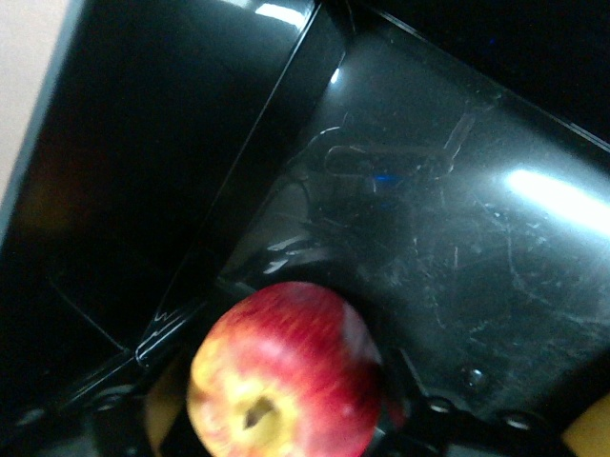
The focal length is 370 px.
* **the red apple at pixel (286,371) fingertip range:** 5 centimetres
